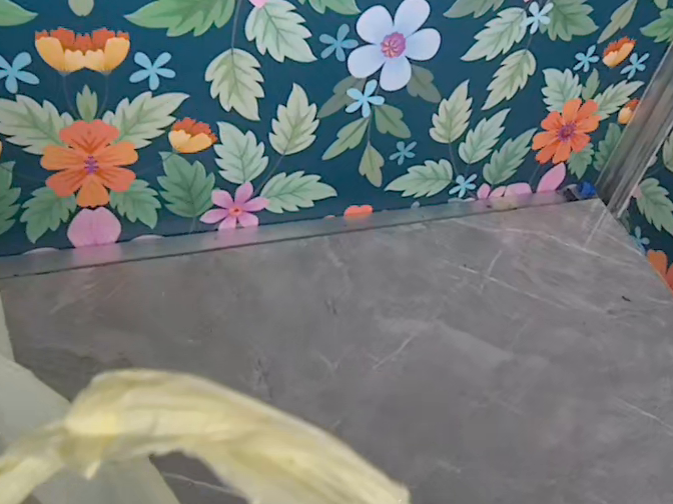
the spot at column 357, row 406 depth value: 0.56 m
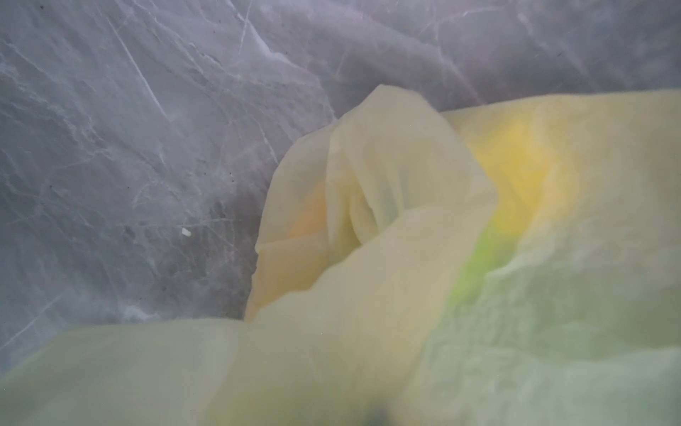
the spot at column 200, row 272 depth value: 0.15 m
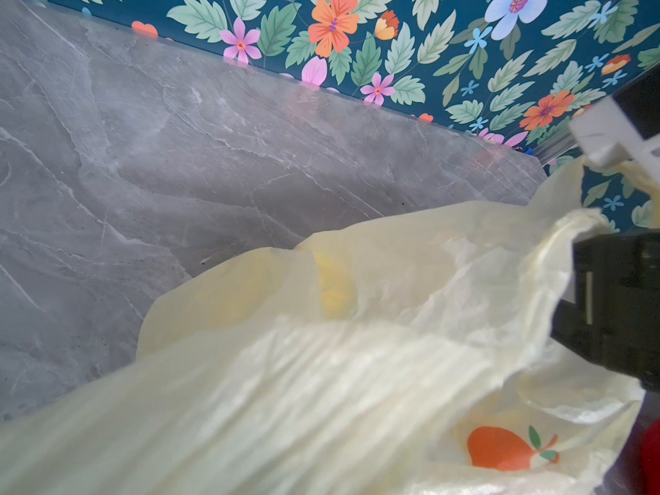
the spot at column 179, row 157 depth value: 0.29 m
